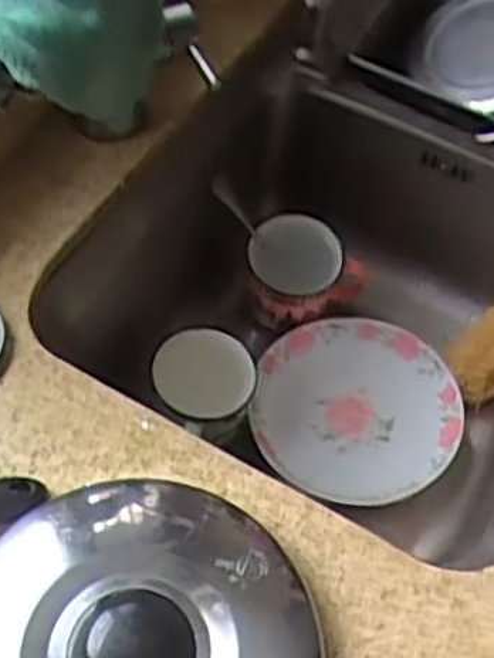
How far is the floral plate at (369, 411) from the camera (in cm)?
84.6
